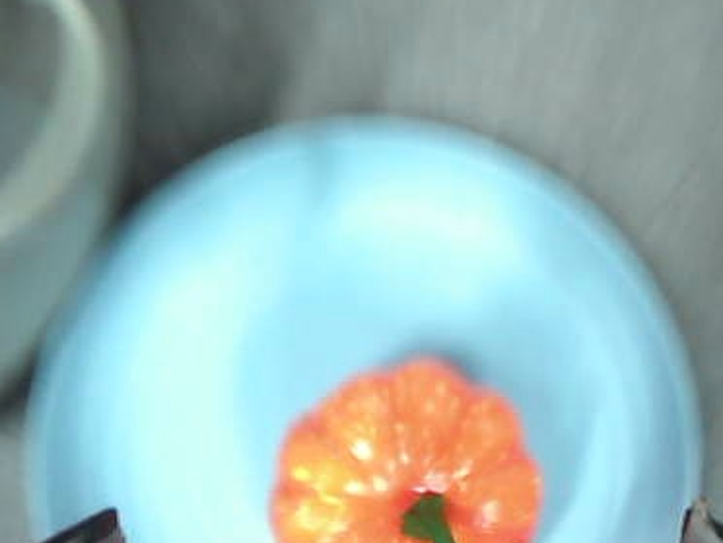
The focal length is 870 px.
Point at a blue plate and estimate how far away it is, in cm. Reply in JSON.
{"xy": [325, 250], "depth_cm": 29.6}
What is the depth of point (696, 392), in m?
0.292
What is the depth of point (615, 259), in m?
0.275
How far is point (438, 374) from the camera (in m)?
0.238
